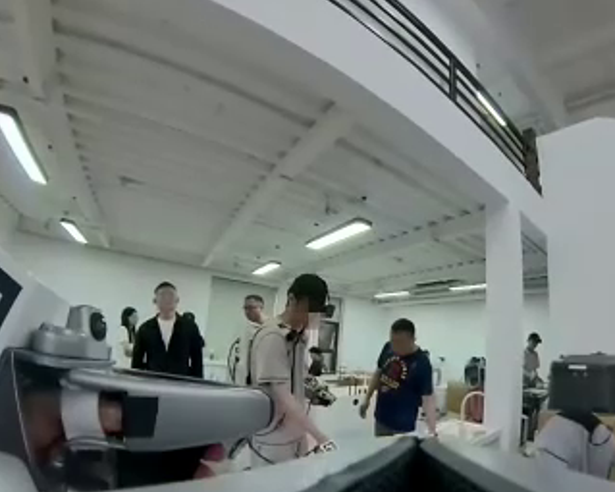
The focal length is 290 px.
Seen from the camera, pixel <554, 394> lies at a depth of 139.3 cm.
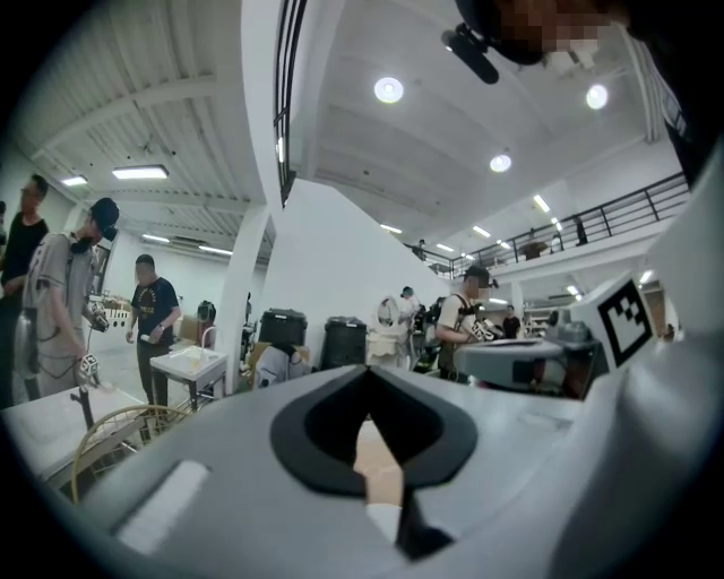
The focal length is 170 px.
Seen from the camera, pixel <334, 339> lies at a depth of 214.1 cm.
